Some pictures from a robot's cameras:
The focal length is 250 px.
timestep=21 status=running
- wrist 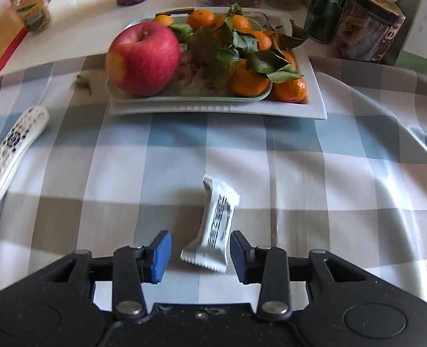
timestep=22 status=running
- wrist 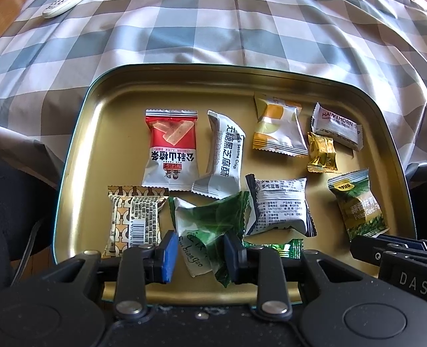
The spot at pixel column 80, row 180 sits 19.7 cm from the camera.
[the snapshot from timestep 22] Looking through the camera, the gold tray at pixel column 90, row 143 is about 21.5 cm away.
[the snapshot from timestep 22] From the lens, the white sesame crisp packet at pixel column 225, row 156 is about 20.3 cm away.
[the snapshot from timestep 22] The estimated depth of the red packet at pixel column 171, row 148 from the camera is 21.3 cm.
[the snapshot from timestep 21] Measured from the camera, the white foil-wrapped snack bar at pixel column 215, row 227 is 20.9 cm away.
